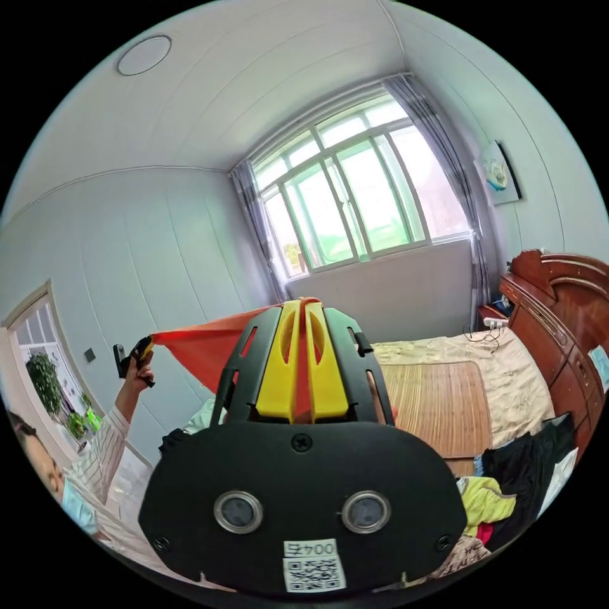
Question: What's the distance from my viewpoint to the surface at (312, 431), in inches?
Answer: 1.9 in

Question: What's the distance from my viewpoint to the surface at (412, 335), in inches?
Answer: 71.4 in

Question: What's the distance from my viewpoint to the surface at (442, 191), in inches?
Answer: 47.4 in

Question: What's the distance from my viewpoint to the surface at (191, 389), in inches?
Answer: 60.7 in

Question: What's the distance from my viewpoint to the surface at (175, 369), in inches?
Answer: 57.1 in

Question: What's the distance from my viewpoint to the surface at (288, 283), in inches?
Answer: 99.4 in

